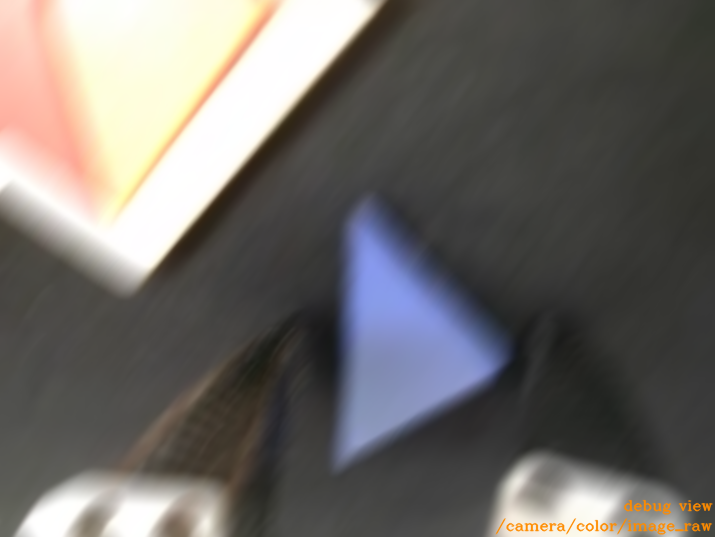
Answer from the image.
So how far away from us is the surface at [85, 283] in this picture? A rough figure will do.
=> Measured from the camera, the surface at [85, 283] is 0.11 metres away.
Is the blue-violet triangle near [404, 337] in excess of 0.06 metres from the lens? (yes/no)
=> yes
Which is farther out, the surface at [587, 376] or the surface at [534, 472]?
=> Of the surface at [587, 376] and the surface at [534, 472], the one sitting further away is the surface at [587, 376].
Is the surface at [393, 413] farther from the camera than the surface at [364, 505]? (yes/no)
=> no
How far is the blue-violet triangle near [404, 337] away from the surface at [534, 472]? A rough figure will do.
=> The direct distance between the blue-violet triangle near [404, 337] and the surface at [534, 472] works out to 0.04 metres.
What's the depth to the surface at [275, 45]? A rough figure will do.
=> In this image, the depth of the surface at [275, 45] is roughly 0.08 metres.
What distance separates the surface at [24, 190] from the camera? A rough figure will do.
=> The distance from the camera to the surface at [24, 190] is 0.09 metres.
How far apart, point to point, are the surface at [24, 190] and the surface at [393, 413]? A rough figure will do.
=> Going straight from the surface at [24, 190] to the surface at [393, 413] covers 0.09 metres.
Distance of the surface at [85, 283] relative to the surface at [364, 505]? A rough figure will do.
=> The distance from the surface at [364, 505] to the surface at [85, 283] is 0.09 metres.
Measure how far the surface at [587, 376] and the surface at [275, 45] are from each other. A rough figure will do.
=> The Euclidean distance from the surface at [587, 376] to the surface at [275, 45] measures 0.08 metres.
